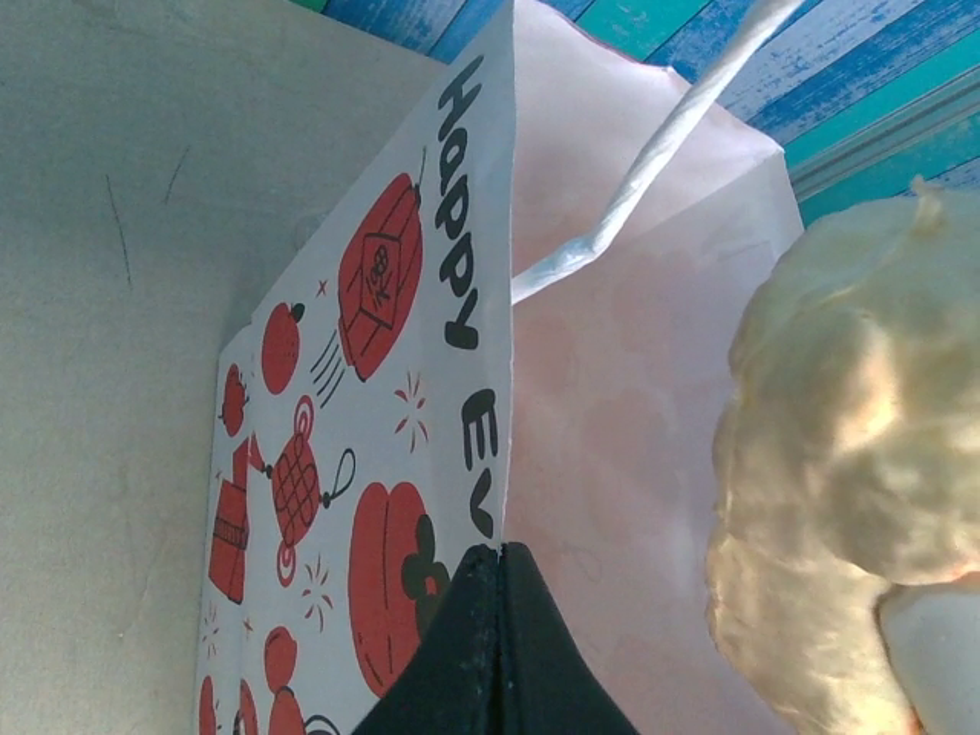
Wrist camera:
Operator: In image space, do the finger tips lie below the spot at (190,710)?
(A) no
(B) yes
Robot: A
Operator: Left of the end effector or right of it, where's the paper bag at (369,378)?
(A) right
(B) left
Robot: B
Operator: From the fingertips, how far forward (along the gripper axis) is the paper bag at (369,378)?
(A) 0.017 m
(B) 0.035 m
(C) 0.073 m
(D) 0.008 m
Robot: C
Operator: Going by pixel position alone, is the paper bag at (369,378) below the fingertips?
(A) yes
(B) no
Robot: B
